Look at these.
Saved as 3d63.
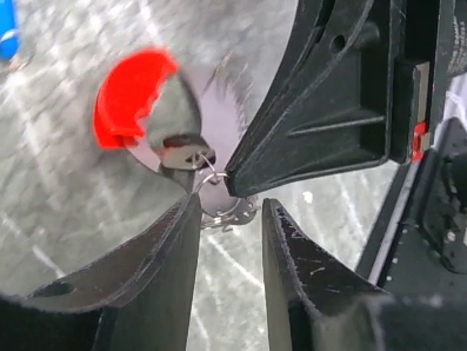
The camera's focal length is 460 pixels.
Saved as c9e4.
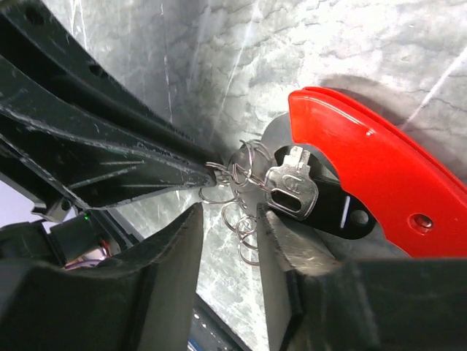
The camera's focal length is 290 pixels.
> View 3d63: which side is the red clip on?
left
